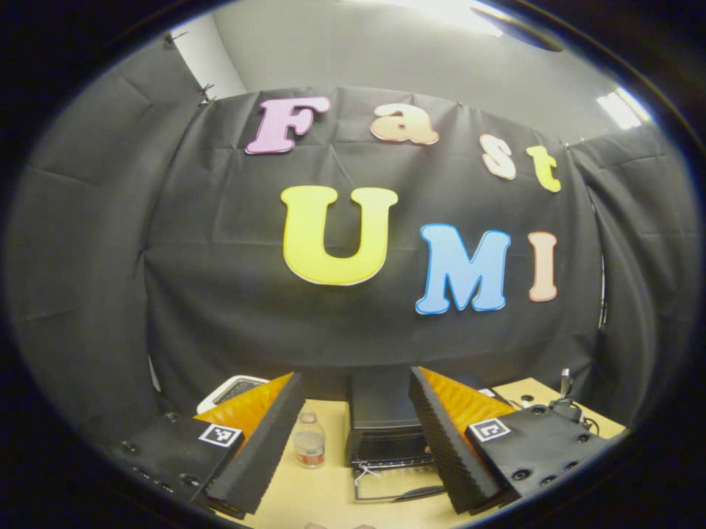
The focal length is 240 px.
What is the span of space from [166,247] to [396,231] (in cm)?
77.2

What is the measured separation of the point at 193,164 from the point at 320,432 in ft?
3.274

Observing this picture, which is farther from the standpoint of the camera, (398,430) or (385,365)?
(385,365)

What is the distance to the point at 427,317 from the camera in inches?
27.62

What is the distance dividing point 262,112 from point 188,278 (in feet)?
2.553

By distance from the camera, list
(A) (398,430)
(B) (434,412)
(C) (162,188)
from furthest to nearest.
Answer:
(C) (162,188)
(A) (398,430)
(B) (434,412)

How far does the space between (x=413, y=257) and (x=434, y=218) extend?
6.42 inches

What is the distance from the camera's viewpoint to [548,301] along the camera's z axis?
2.343 ft

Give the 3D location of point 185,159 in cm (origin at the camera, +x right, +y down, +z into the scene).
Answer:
(-63.8, -46.3, 64.7)

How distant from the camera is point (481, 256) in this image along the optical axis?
71.4 cm

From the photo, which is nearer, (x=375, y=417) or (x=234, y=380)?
(x=375, y=417)

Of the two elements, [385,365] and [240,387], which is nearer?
[240,387]

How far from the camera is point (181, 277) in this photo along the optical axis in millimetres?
614

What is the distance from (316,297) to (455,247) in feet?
1.554

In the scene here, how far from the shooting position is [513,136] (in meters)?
0.746

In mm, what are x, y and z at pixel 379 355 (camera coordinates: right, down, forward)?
(85, 320, 679)

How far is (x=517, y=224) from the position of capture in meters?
0.734

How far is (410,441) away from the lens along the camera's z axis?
1.254ft

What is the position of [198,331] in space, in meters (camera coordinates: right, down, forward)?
(-0.511, 0.250, 0.626)

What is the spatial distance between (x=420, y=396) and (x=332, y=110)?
3.261 ft

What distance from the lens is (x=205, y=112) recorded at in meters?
0.675

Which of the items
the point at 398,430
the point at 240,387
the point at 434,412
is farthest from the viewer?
the point at 240,387

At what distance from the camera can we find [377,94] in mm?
745
